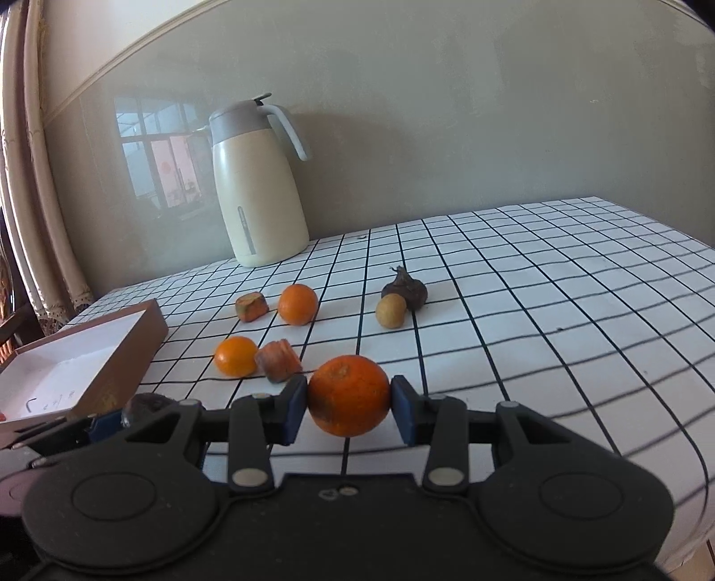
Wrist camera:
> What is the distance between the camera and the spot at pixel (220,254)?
Around 63.8 cm.
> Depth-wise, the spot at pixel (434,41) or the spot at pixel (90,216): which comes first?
The spot at pixel (434,41).
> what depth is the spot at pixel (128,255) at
Around 66.0 cm.
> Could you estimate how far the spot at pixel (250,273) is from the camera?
Around 50.1 cm.
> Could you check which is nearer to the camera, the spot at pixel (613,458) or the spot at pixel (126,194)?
The spot at pixel (613,458).
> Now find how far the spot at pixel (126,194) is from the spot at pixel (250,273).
Around 41.3 cm.
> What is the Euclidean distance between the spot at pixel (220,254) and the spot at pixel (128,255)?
Around 26.4 cm.
